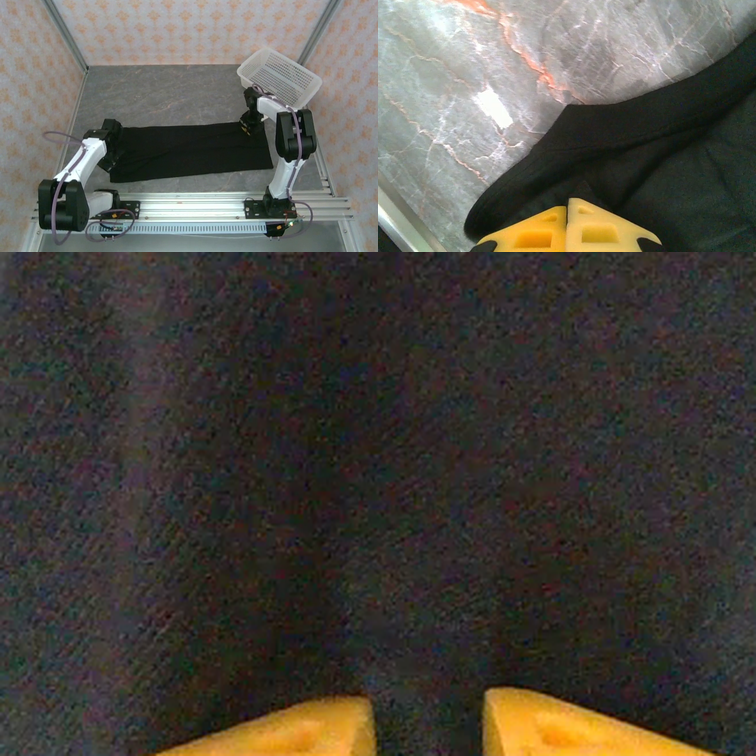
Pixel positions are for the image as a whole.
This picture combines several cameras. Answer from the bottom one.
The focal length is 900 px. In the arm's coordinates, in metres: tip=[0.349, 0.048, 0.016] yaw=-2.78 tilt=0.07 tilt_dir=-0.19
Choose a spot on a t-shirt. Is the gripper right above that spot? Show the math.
T-shirt: at (552, 262)
Spot straight below the gripper: (426, 730)
Error right in the picture ≈ 0.010 m
Error up in the picture ≈ 0.050 m
Picture right, in the arm's axes = (cos(yaw), sin(yaw)) = (cos(-2.78), sin(-2.78)) = (-0.935, -0.354)
Picture up, in the arm's axes = (-sin(yaw), cos(yaw)) = (0.354, -0.935)
Move = error right * picture right + error up * picture up = 0.010 * (-0.935, -0.354) + 0.050 * (0.354, -0.935) = (0.008, -0.050) m
Goal = tip + move = (0.349, 0.048) + (0.008, -0.050) = (0.357, -0.002) m
Length of the move = sqrt(0.008^2 + (-0.050)^2) = 0.051 m
Lined up (within 0.02 m)? 0.051 >= 0.02, so no
